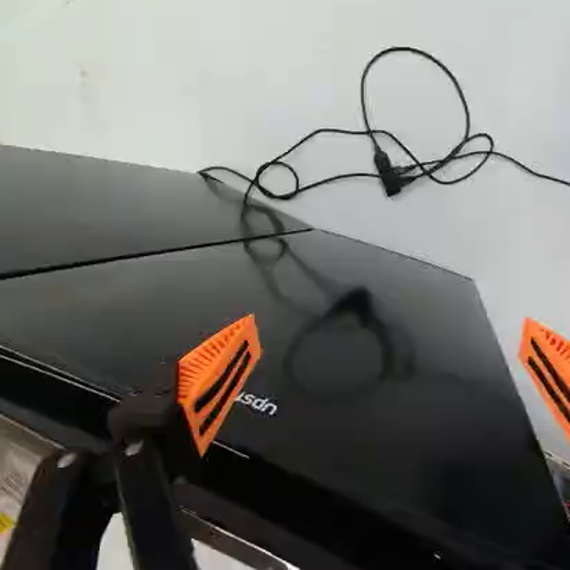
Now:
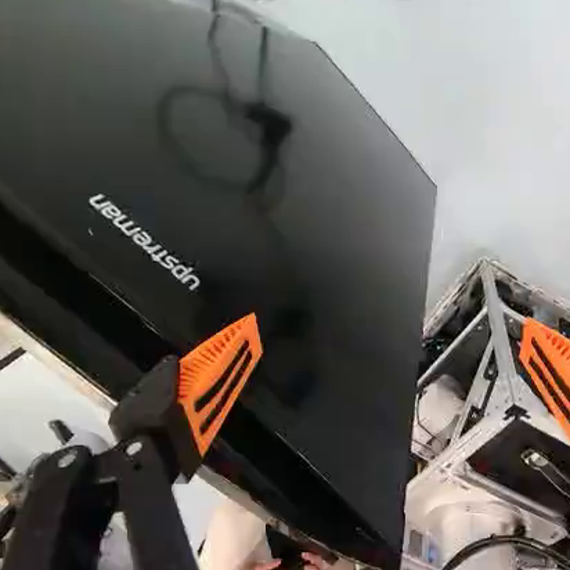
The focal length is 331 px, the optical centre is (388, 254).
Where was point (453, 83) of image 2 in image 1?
[437, 258]
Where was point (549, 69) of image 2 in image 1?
[517, 246]
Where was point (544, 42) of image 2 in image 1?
[509, 227]
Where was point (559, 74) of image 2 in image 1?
[526, 249]
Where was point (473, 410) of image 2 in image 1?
out of view
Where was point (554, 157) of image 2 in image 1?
[535, 315]
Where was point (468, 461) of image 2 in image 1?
out of view
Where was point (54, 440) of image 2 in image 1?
out of view
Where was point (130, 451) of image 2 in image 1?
on the gripper
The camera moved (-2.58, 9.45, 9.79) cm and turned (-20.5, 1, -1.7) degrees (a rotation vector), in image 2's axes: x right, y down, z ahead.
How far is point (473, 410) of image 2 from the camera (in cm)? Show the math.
In image 1: out of view, so can't triangulate
Depth by eye ≈ 54.2 cm
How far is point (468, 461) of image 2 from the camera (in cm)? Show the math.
In image 1: out of view, so can't triangulate
Depth by eye ≈ 55.2 cm
